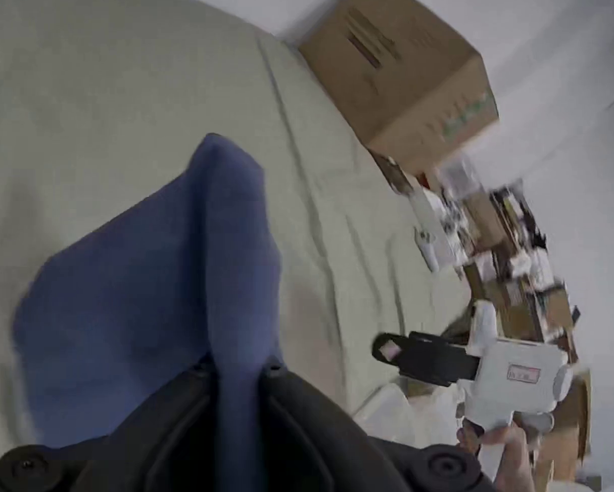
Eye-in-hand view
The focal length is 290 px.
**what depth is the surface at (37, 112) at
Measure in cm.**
21 centimetres

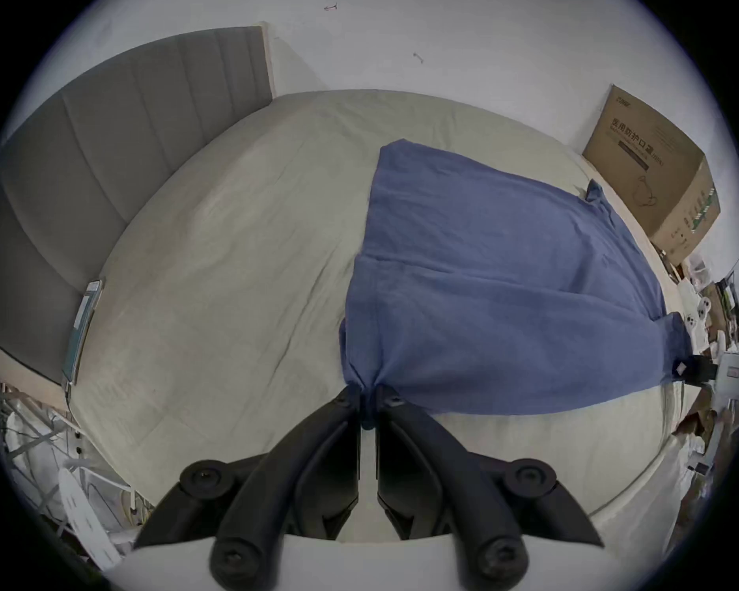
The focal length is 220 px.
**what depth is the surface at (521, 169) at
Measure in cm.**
34 centimetres

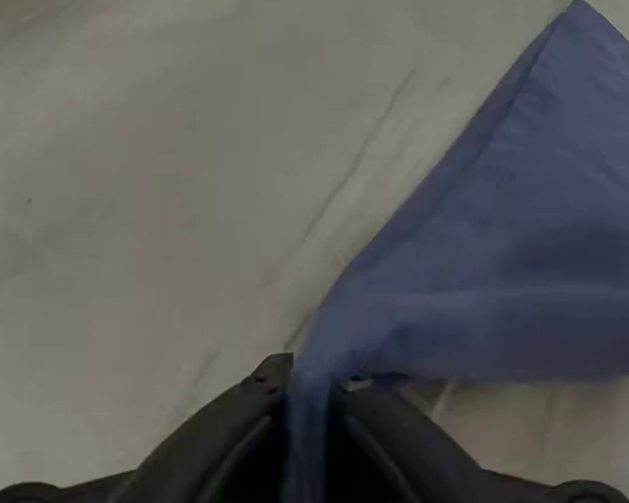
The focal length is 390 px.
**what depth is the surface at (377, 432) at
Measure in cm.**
8 centimetres

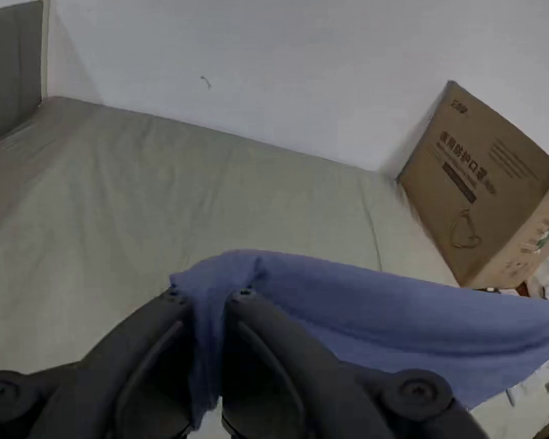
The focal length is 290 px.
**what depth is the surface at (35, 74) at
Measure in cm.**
61 centimetres

